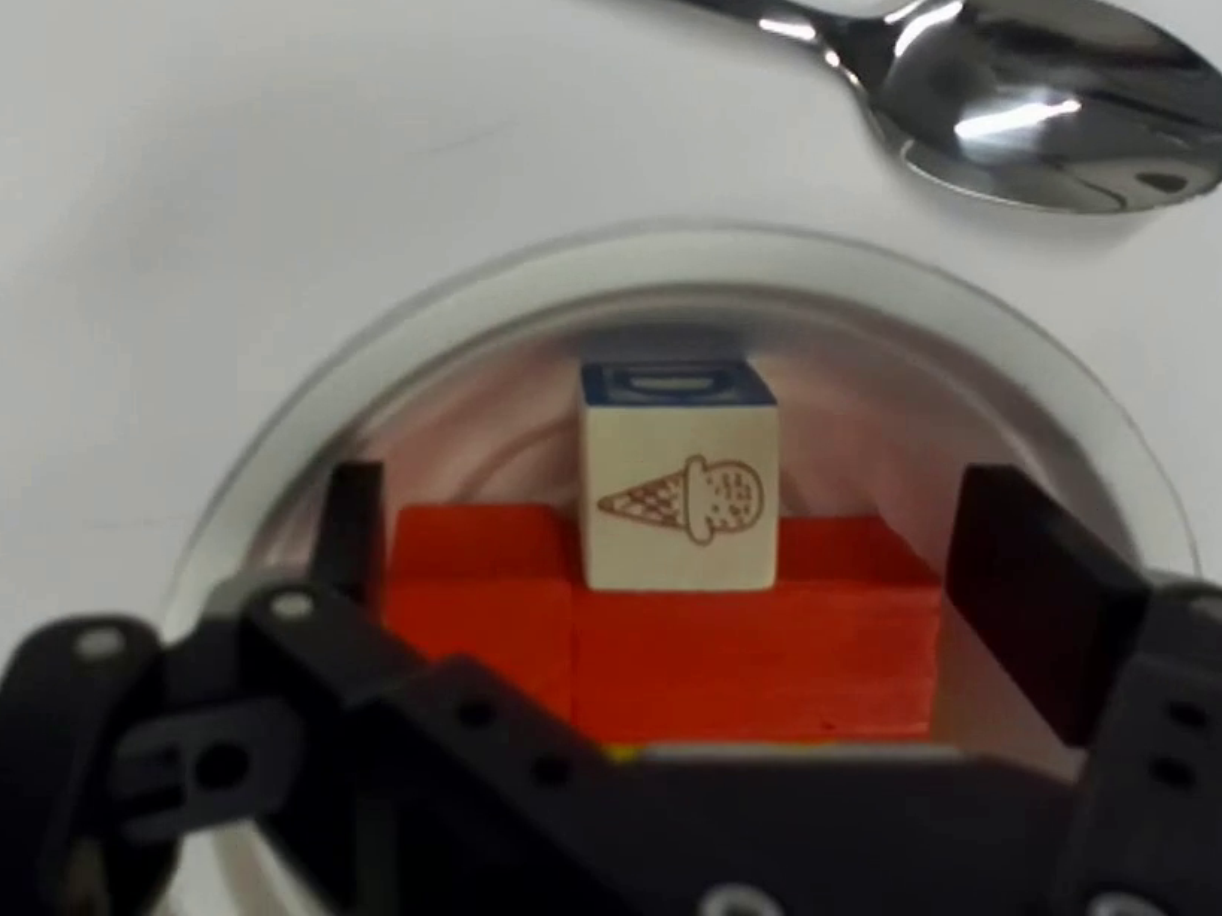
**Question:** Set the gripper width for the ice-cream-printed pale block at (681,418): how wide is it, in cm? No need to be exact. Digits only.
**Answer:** 3

